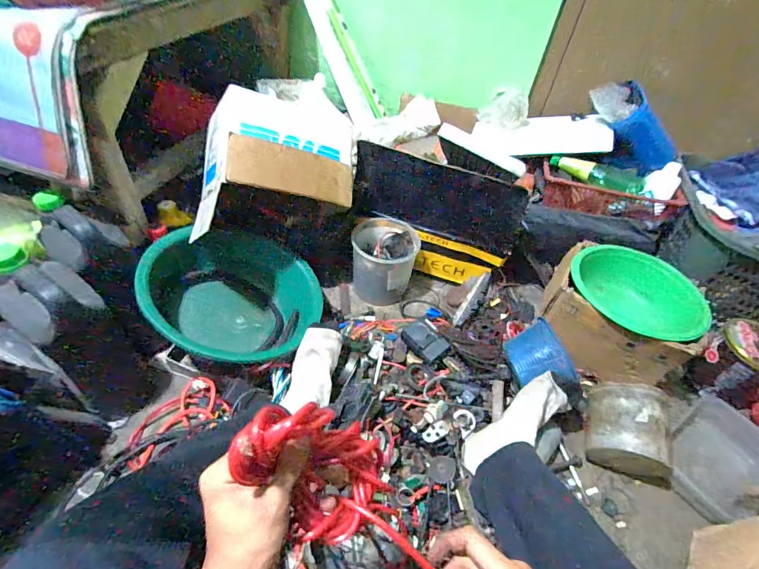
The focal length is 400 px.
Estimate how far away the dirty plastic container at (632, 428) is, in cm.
75.3
